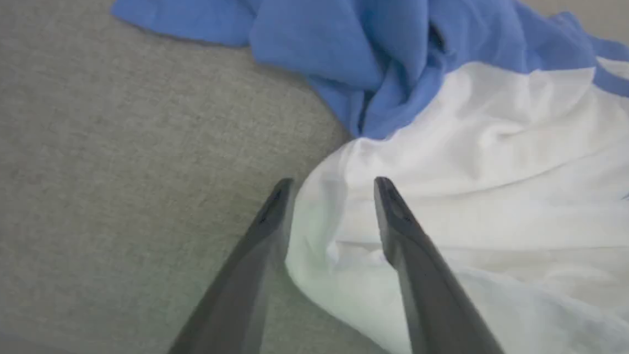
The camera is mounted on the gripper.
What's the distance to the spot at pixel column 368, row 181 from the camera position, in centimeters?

13

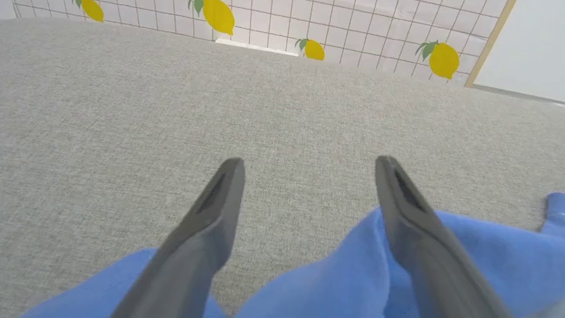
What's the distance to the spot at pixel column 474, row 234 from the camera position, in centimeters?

12

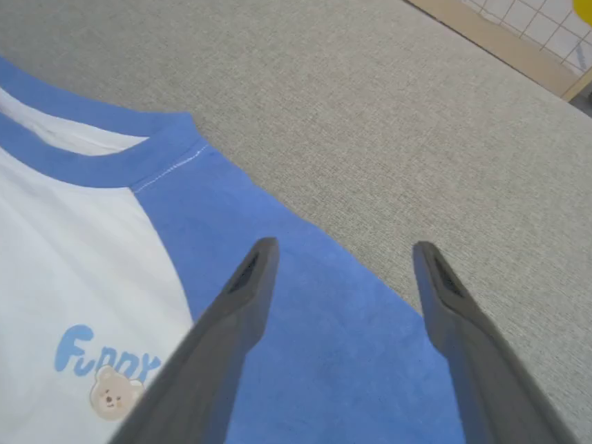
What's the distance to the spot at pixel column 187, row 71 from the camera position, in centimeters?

23

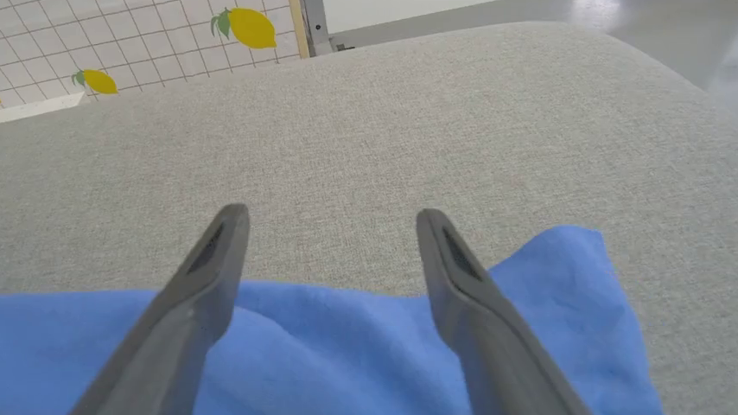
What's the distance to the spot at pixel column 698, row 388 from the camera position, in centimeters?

17

